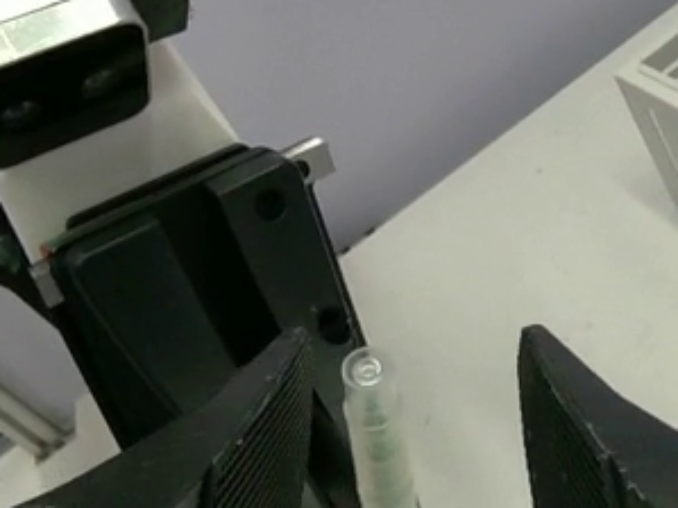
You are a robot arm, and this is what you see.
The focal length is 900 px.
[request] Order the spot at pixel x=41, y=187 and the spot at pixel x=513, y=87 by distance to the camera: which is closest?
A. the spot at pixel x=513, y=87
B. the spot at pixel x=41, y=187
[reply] B.
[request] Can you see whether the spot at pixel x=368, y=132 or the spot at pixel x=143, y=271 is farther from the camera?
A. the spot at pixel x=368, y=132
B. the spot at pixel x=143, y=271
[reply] A.
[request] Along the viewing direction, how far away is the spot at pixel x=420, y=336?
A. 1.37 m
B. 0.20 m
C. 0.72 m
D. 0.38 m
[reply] C.
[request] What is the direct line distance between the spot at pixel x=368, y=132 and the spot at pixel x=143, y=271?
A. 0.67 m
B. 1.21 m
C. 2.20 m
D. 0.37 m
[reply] A.
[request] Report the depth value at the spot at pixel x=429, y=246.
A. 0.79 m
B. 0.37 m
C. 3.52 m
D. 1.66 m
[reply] A.
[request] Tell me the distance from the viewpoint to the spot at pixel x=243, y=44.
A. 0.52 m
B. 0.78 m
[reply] B.
